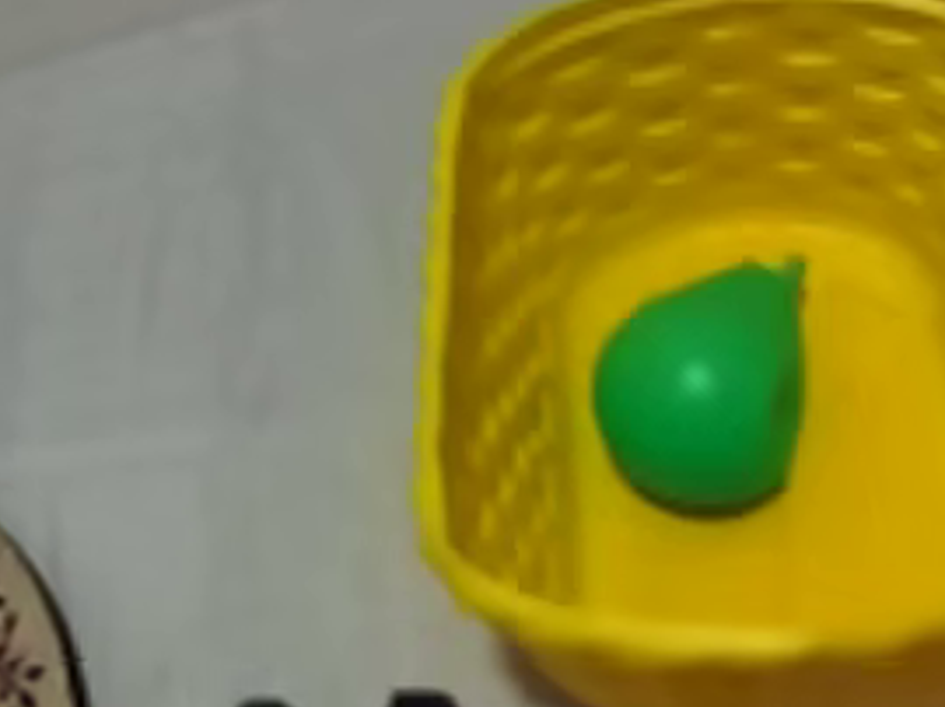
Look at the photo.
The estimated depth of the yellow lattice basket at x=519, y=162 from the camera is 41.8 centimeters.
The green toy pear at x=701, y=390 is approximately 6.3 centimeters in width.
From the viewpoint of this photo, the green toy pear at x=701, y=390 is 38.1 centimeters away.
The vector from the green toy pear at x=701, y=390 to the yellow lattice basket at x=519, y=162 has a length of 9.4 centimeters.
